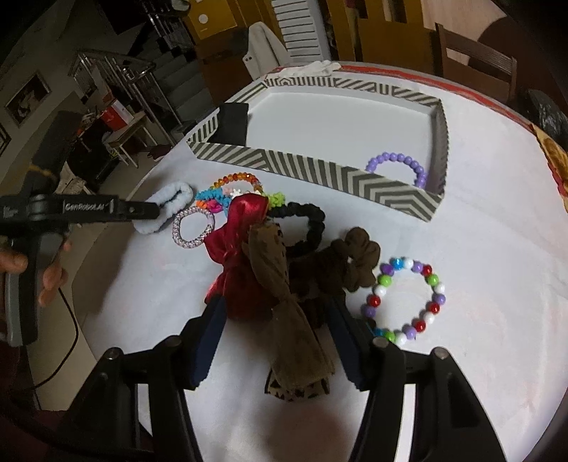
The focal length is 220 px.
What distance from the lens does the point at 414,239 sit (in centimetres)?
15.9

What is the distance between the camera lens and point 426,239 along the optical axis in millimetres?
156

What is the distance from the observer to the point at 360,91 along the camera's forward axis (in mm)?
274

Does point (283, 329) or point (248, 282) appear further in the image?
point (248, 282)

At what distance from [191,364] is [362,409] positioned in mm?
126

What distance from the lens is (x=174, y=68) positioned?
2.020 meters

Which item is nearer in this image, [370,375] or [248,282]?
[370,375]

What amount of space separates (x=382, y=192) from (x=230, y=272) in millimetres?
146

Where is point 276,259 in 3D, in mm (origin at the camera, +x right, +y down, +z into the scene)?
(1, 12, 151)

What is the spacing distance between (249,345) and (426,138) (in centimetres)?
31.4

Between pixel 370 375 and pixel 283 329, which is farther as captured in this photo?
pixel 283 329

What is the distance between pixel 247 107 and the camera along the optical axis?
297 millimetres

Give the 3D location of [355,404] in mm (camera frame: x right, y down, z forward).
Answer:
(57, 113, 113)

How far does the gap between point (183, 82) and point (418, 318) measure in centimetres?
300.4

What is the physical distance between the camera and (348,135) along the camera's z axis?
0.797ft

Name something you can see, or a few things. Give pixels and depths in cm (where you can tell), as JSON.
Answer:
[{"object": "black cloth", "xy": [233, 122], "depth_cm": 27.6}, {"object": "silver spiral tie", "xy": [191, 227]}, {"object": "purple bead bracelet", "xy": [397, 166]}, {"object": "brown bow", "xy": [284, 302], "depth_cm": 13.7}, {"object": "multicoloured bead bracelet", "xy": [408, 298]}, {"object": "red satin bow", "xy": [241, 256], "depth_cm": 17.2}]

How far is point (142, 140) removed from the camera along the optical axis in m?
2.334

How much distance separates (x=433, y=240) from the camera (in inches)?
6.03
